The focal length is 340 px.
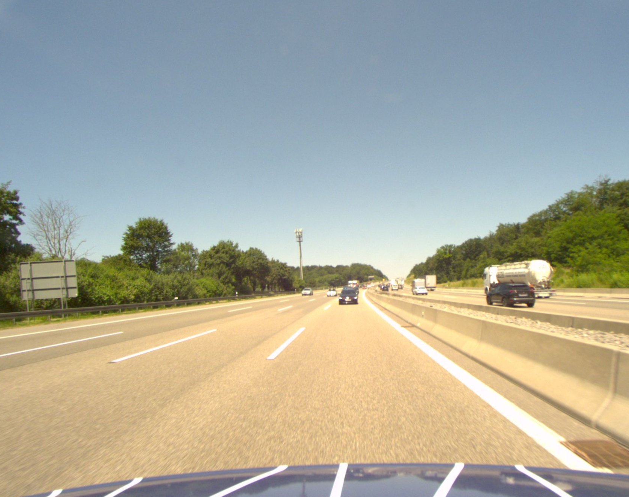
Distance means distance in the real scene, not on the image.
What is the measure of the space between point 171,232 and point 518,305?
4311 cm

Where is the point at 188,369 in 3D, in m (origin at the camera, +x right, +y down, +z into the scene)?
(-2.69, 2.65, 7.45)

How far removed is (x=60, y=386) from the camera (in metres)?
6.51

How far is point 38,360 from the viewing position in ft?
30.4

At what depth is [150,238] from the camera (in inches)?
1849

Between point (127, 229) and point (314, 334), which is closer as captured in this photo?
point (314, 334)

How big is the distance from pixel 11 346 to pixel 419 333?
13.6 metres

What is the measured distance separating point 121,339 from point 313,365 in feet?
29.7

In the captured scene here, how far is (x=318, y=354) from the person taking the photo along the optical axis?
842cm

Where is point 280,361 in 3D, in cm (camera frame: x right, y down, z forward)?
(-77, 264, 781)

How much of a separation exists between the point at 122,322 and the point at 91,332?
475 cm

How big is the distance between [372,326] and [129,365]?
882 centimetres

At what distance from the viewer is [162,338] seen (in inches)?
495

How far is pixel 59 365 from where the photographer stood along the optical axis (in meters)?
8.48

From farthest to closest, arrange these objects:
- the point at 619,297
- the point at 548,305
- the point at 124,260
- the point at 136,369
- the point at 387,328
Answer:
the point at 124,260, the point at 619,297, the point at 548,305, the point at 387,328, the point at 136,369

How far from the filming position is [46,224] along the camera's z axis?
32915 millimetres

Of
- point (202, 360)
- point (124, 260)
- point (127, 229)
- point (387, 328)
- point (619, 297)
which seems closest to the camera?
point (202, 360)

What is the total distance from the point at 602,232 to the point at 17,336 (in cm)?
7126

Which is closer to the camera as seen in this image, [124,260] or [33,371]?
[33,371]

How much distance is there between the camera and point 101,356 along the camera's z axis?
9.42 metres

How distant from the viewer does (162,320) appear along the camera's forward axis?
66.7 feet

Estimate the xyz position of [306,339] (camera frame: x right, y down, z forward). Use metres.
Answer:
(-0.22, 3.05, 11.24)

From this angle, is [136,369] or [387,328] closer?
[136,369]
